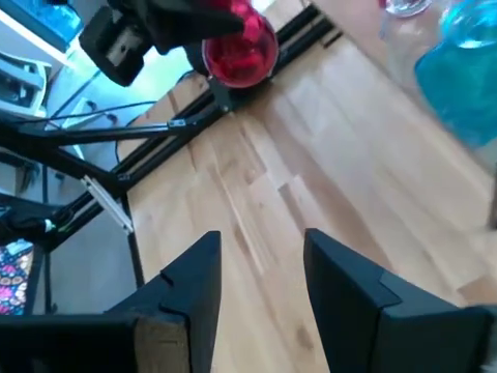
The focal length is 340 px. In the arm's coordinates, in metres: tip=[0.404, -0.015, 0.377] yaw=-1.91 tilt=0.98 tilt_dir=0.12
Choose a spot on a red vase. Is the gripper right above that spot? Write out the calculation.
Red vase: at (239, 53)
Going straight down, the gripper lands at: (422, 329)
Error right in the image ≈ -0.058 m
Error up in the image ≈ 0.202 m
Image right, in the arm's axes = (cos(yaw), sin(yaw)) = (cos(-1.91), sin(-1.91)) = (-0.333, -0.943)
Image up, in the arm's axes = (-sin(yaw), cos(yaw)) = (0.943, -0.333)
Move = error right × image right + error up × image up = -0.058 × (-0.333, -0.943) + 0.202 × (0.943, -0.333) = (0.210, -0.013) m
New position = tip + move = (0.404, -0.015) + (0.210, -0.013) = (0.614, -0.028) m
Distance to move = √(0.210² + (-0.013)²) = 0.210 m
Lined up (within 0.02 m)? 0.210 ≥ 0.02, so no
